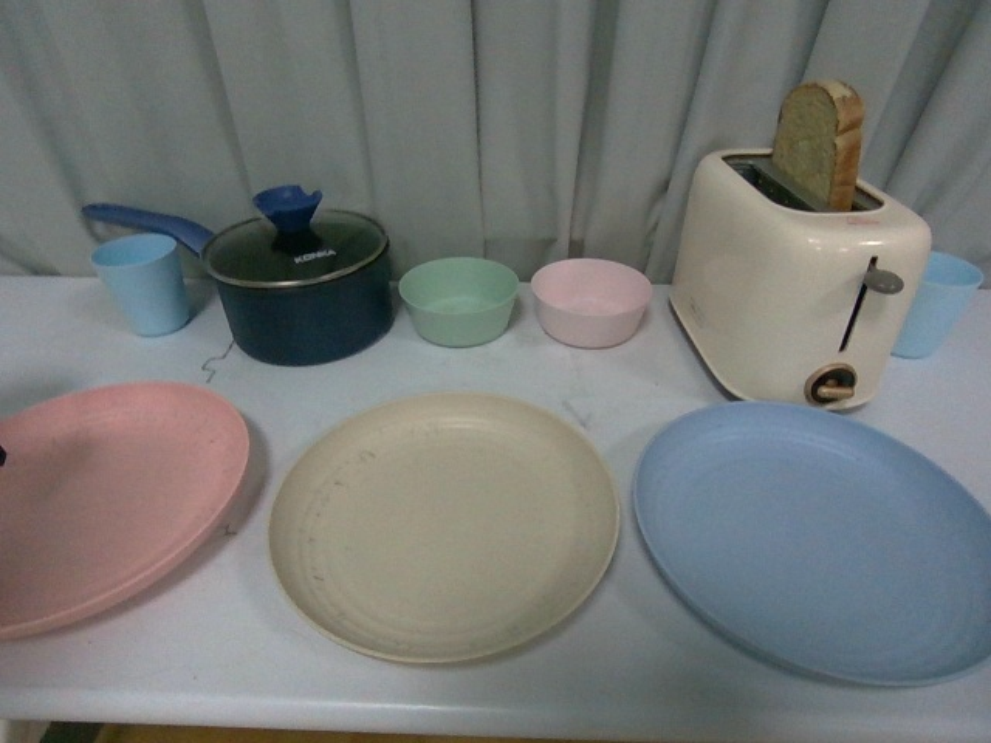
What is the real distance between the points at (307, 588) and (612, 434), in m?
0.27
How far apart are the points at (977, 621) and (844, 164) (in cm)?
32.5
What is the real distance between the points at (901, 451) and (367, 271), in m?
0.46
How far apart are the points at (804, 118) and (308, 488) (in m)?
0.49
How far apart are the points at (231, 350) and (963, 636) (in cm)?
59.5
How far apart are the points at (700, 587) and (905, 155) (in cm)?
48.4
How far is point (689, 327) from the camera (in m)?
0.58
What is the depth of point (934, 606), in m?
0.36
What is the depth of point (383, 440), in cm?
46.4
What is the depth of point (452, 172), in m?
0.60
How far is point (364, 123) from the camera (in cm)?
57.4
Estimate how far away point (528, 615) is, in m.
0.33
